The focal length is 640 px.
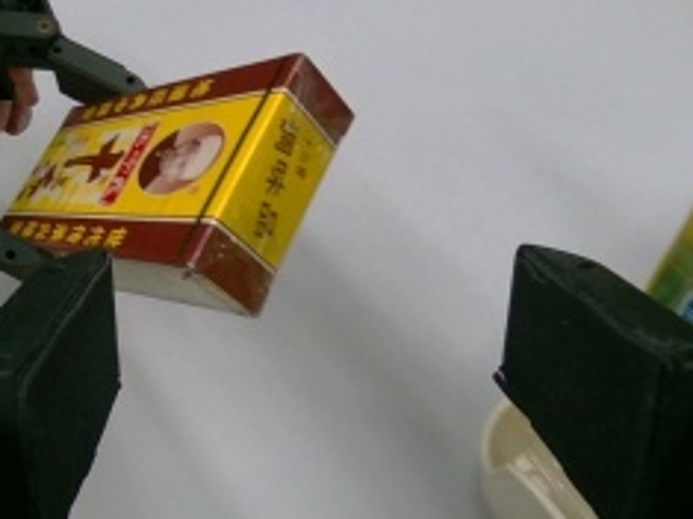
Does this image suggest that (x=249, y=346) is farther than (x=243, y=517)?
Yes

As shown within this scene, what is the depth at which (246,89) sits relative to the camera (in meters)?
0.157

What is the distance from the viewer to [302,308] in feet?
1.063

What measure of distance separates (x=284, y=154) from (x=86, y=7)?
1.227 feet

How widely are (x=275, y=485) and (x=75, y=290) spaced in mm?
227

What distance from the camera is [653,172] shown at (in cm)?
35.6

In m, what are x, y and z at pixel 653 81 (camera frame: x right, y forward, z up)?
(0.171, 0.385, 0.101)

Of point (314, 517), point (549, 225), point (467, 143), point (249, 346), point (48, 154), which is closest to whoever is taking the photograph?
point (48, 154)

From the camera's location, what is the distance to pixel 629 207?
13.62 inches

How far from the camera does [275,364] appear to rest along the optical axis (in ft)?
1.018

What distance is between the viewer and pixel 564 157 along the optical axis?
1.188ft

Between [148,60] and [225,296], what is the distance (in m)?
0.323

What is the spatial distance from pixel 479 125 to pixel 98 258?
0.318 meters

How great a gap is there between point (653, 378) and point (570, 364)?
1.5 cm

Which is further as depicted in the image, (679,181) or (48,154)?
(679,181)

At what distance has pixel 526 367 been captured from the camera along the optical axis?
9.8cm

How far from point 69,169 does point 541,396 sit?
159 millimetres

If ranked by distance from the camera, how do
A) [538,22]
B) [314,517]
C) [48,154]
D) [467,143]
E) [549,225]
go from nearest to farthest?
[48,154], [314,517], [549,225], [467,143], [538,22]

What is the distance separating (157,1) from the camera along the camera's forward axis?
0.439m

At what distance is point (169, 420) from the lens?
0.978 ft

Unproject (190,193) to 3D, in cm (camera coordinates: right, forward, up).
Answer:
(-3.6, 14.5, 1.5)

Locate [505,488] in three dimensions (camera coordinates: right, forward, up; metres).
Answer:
(0.052, 0.223, -0.076)

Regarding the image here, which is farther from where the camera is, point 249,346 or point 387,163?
point 387,163
